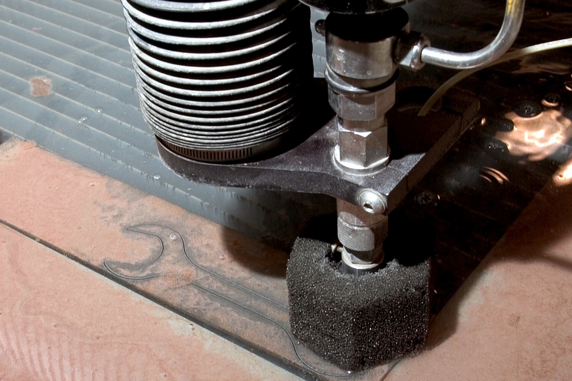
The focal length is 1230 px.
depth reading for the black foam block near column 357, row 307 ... 62cm.
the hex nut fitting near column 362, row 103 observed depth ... 56cm.
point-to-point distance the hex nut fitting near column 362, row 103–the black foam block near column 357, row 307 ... 11cm.
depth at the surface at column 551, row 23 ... 85cm.
